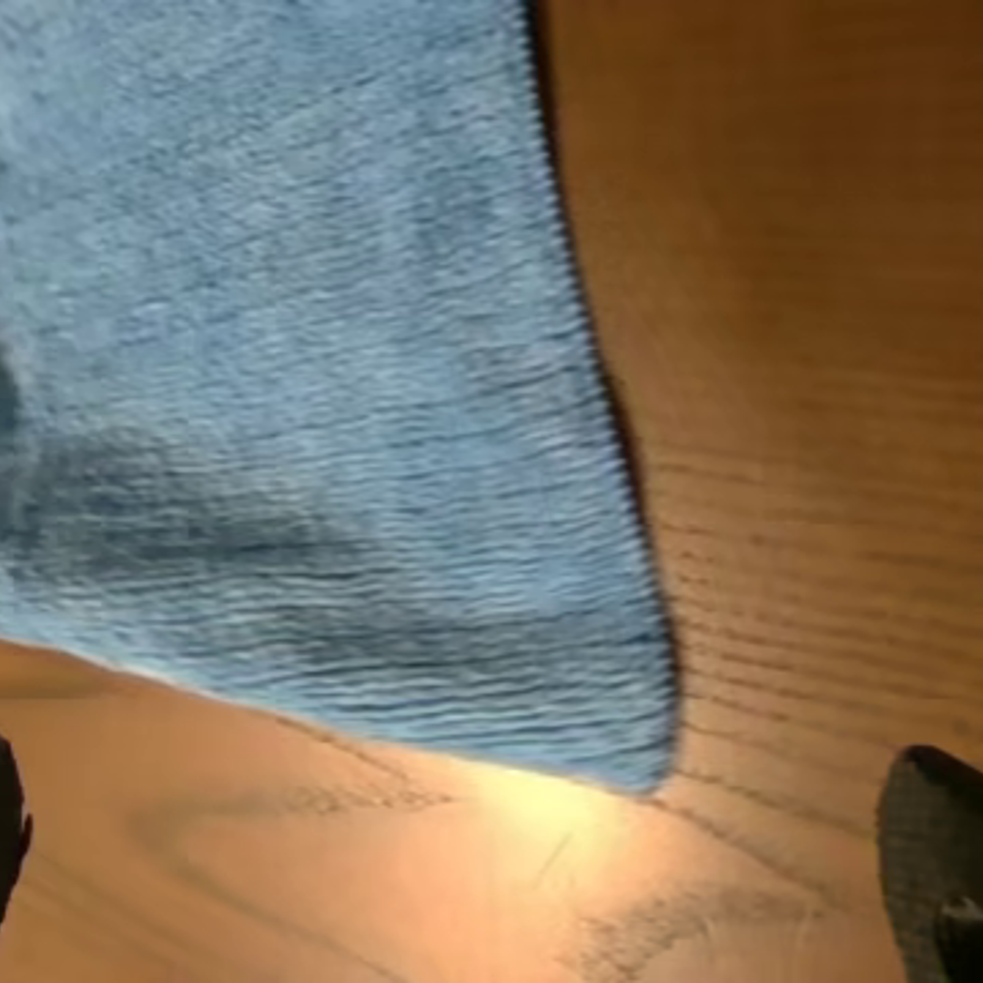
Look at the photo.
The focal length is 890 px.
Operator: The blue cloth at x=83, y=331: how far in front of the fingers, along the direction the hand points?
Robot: Looks like 14.9 centimeters.
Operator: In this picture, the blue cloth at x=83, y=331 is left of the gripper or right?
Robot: Left.
